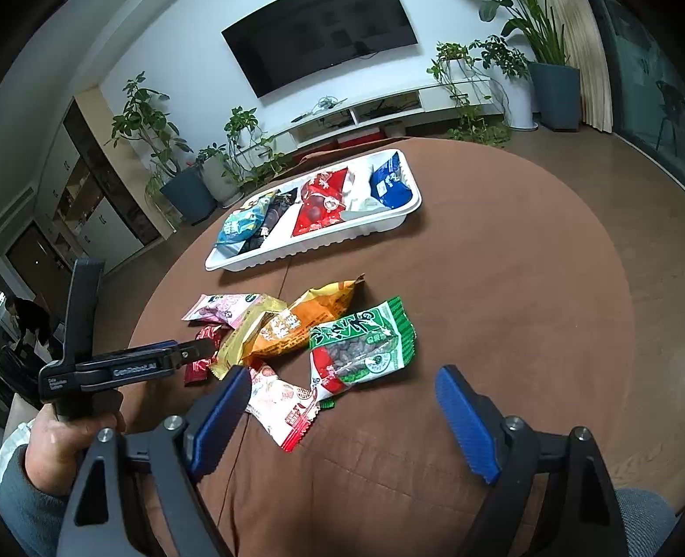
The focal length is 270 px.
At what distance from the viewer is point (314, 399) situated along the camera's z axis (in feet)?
0.532

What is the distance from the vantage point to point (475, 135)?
143.4 cm

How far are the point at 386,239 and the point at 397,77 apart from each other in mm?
2038

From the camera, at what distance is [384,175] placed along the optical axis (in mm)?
297

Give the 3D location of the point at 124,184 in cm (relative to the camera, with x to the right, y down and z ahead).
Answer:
(-238.3, -108.4, 209.3)

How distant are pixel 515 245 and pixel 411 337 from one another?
0.133 m

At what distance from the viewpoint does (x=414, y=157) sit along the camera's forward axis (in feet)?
1.283

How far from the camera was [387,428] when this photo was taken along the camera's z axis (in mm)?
138

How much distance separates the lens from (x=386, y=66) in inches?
60.85

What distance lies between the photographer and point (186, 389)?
222mm

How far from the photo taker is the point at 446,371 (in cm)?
10.0

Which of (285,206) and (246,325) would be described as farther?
(285,206)

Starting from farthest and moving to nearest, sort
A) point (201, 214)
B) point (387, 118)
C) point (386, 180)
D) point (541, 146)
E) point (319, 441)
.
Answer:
point (201, 214), point (387, 118), point (541, 146), point (386, 180), point (319, 441)

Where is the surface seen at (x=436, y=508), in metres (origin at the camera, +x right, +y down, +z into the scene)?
(0.049, 0.116, 0.093)

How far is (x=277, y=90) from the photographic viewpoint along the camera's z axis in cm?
174.1

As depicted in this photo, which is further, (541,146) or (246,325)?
(541,146)

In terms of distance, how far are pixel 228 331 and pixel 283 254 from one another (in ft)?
0.353

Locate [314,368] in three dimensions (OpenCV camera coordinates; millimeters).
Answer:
(-19, 61, 175)

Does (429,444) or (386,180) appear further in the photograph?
(386,180)

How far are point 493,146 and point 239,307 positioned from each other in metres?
1.748

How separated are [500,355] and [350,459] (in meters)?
0.112

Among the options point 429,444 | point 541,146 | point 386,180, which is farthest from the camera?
point 541,146

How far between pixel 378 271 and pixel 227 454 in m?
0.200
